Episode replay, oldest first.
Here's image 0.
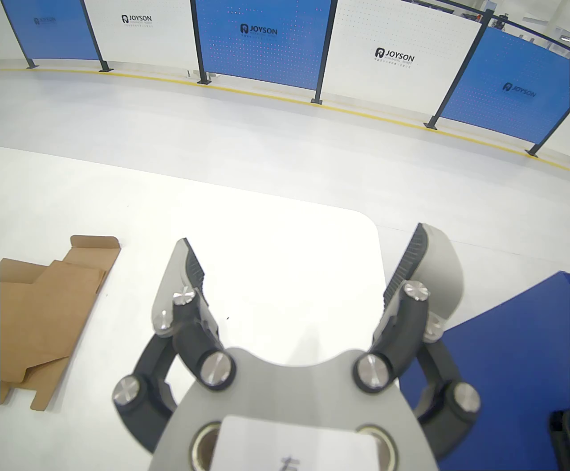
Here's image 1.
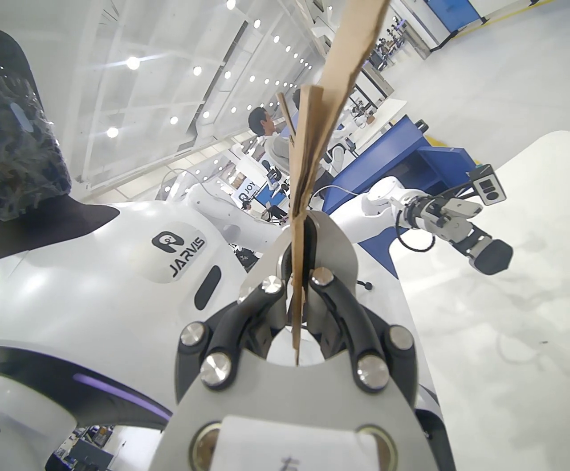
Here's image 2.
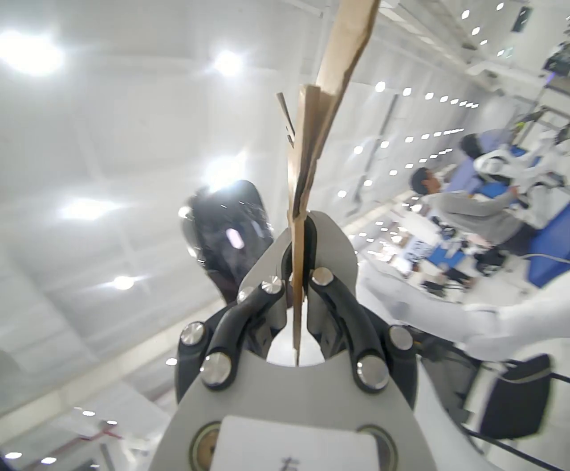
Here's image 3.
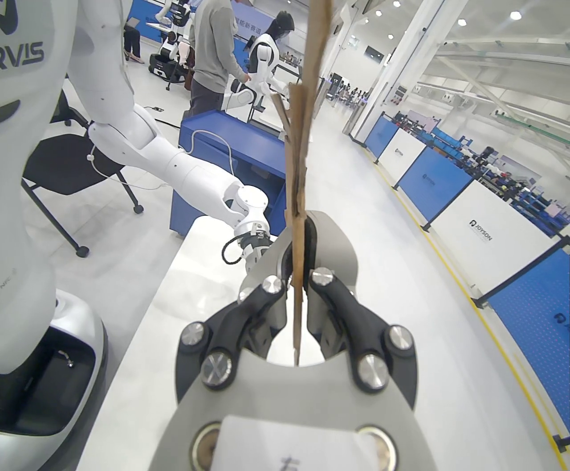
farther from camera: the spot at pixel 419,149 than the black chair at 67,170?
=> Yes.
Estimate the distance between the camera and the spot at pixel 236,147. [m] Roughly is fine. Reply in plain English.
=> About 1.1m.
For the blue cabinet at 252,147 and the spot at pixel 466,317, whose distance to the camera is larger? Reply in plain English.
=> Farther: the spot at pixel 466,317
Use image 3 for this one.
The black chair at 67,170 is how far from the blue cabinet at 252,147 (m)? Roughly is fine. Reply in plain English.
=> Around 1.0m.
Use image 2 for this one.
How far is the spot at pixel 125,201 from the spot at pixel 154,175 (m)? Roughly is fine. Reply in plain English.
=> 0.6m or so.
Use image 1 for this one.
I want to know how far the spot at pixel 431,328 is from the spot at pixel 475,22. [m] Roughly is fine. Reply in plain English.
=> The distance is about 6.1m.
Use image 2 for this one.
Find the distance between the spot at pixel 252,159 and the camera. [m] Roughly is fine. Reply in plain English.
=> It's about 4.0m away.
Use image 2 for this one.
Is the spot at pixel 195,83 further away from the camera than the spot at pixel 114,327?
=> No.
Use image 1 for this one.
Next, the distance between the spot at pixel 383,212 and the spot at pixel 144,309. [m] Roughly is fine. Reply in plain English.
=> Roughly 0.5m.
